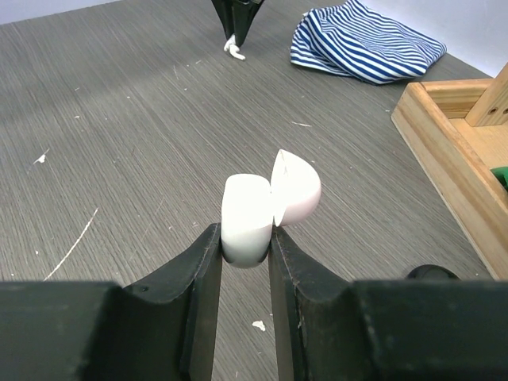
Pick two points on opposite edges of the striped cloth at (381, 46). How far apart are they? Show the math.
Physical size ≈ 21.0 cm
Endpoints: (299, 25), (436, 61)
Size in pixels = √((436 − 299)² + (61 − 25)²) = 142 px
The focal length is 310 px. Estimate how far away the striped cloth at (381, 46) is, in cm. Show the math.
Depth = focal length × physical size / size in pixels = 310 × 21.0 / 142 = 45.8 cm
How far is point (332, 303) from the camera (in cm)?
4.2
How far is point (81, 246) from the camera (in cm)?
27.0
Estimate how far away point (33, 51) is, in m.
0.442
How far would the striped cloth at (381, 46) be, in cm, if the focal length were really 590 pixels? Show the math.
Depth = focal length × physical size / size in pixels = 590 × 21.0 / 142 = 87.3 cm
